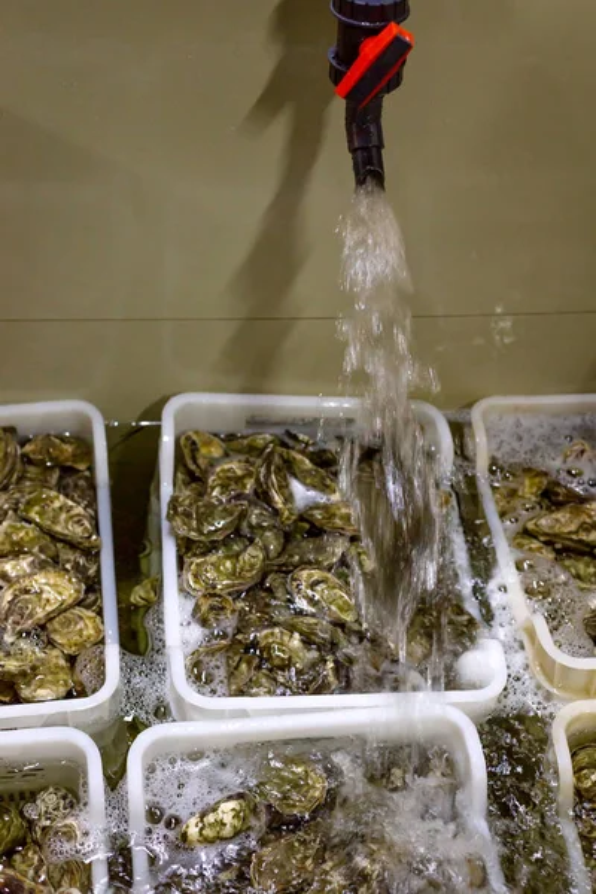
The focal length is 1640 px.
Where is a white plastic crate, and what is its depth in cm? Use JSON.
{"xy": [318, 726], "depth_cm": 183.6}
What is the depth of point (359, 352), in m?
2.050
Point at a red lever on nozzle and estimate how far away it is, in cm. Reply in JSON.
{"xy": [376, 64], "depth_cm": 158.7}
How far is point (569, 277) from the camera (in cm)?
206.1
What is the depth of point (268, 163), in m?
1.871
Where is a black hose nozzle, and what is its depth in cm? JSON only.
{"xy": [365, 142], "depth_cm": 169.8}
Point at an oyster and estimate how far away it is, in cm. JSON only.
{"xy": [225, 571], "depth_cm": 196.3}
